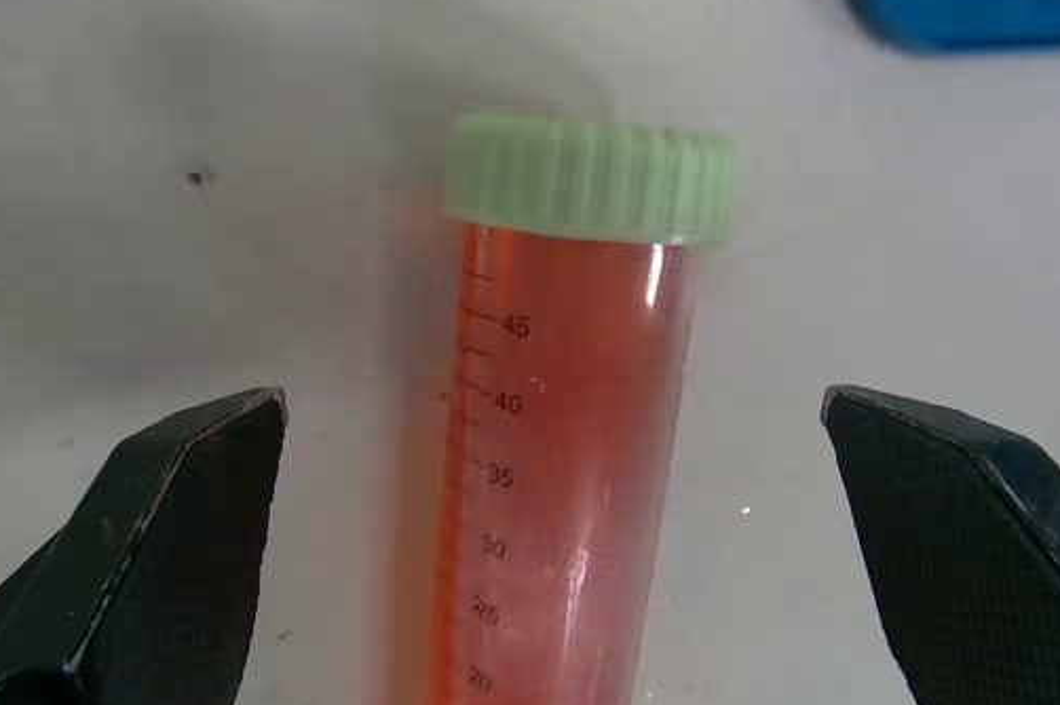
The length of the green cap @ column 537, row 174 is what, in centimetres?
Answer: ~3.6 centimetres.
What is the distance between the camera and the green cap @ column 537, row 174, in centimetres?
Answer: ~9.8 centimetres.
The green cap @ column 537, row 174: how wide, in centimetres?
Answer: ~1.4 centimetres.
